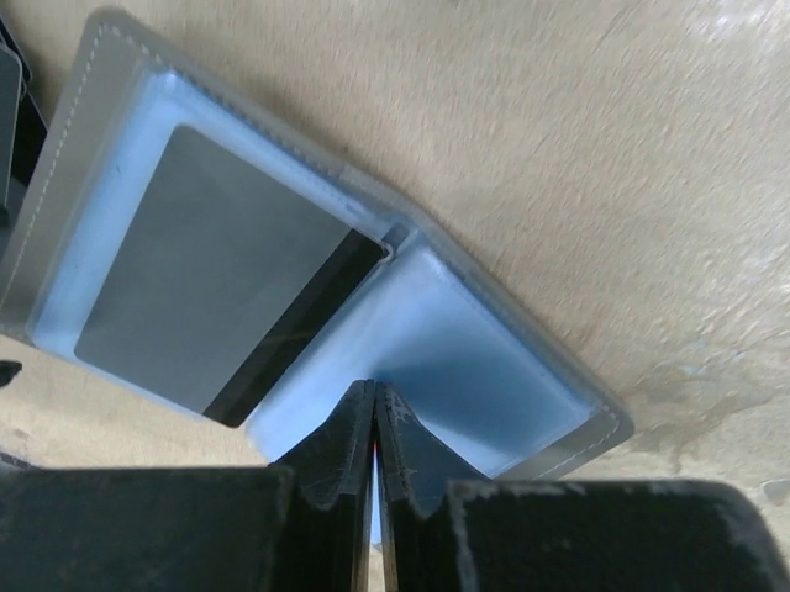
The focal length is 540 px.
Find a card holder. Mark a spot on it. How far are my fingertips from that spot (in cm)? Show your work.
Where the fingertips would meet: at (374, 398), depth ≈ 14.8 cm
Card holder: at (224, 270), depth ≈ 13.5 cm
Ahead = object depth − fingertip depth = 13.5 − 14.8 = -1.3 cm
Right of the fingertips ≈ -3.8 cm
Down from the fingertips ≈ -3.4 cm
Distance = √(ahead² + right² + down²) = √((-1.3)² + (-3.8)² + (-3.4)²) = 5.3 cm
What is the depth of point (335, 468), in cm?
8.3
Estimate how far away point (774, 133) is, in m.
0.10
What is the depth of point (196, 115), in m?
0.11
